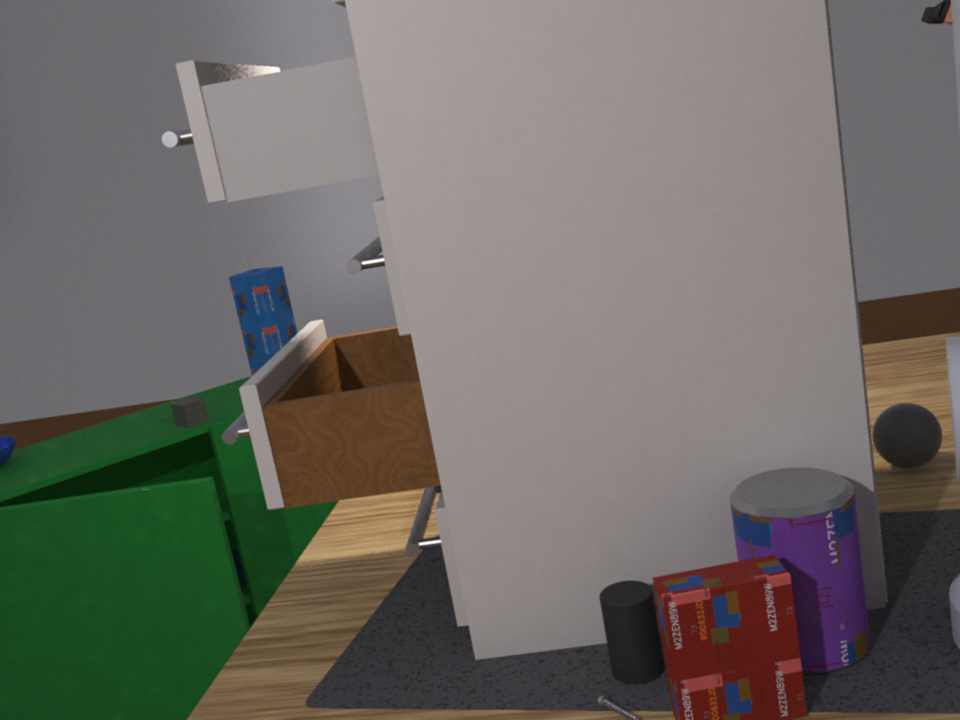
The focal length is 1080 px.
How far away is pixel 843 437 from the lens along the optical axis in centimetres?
69.2

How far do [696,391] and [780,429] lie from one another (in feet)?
0.197

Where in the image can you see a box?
(731,642)

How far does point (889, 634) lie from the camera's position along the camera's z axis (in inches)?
26.99

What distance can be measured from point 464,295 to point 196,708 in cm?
34.8

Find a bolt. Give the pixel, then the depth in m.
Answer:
[616,708], 0.651 m

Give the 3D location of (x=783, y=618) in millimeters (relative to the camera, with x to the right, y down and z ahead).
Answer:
(170, 144, 602)

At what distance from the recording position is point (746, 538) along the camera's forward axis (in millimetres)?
653

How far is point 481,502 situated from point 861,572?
24.3cm

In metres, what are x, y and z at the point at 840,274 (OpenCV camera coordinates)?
(0.223, -0.053, 0.668)

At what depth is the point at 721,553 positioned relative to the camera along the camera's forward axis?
2.353 ft

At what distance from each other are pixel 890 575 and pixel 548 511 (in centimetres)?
25.2

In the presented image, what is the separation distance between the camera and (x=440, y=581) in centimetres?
88.4

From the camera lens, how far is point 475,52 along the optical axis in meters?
0.650

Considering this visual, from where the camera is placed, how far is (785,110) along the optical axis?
2.120 ft

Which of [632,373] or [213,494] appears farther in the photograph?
[213,494]

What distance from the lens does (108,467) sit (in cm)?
193.1

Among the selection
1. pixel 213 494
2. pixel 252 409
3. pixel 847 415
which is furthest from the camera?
pixel 213 494

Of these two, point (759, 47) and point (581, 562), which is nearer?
point (759, 47)
